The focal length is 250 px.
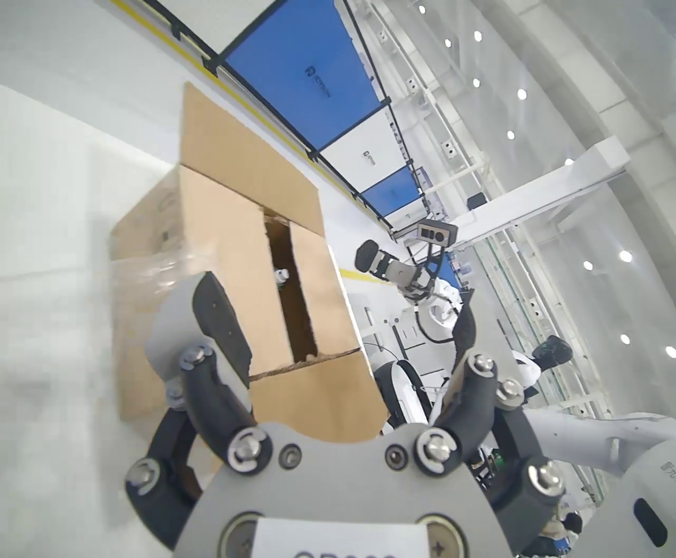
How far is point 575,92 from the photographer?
5628mm

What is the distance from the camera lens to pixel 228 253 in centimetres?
27.6

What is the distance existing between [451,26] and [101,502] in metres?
11.127

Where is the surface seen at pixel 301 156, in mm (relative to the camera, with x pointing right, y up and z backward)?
(-506, 1478, -3000)

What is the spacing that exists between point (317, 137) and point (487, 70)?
8.097 m

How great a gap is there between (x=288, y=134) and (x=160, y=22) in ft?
4.744

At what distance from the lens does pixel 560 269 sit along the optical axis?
26.097 feet

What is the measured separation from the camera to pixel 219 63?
1.896 m

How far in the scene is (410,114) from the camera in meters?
7.501

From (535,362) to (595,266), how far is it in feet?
29.051

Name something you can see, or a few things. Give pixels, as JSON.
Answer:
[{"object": "white label", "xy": [338, 539]}]

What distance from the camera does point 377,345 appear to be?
2.589 meters

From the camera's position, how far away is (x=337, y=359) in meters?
0.383

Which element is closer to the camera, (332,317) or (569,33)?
(332,317)

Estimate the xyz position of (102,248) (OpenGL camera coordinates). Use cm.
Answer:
(-31.0, 3.9, -30.7)

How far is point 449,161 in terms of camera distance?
786.9 cm

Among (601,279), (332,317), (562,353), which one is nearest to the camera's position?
(332,317)

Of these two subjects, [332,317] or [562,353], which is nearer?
[332,317]
